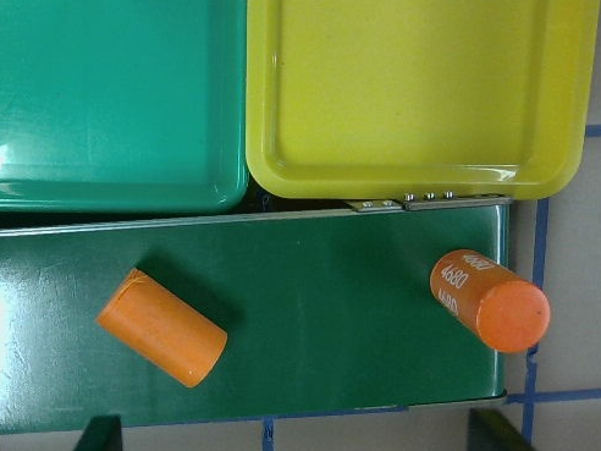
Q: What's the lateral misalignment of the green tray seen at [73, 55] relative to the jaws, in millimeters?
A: It's 148 mm to the left.
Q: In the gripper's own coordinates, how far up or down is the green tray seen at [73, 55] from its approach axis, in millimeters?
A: It's 153 mm up.
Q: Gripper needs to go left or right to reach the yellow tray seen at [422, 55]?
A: Right, as far as I can tell.
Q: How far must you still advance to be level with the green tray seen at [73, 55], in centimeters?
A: Approximately 29.5 cm.
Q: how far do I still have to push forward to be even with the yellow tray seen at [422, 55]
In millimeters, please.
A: Close to 312 mm.
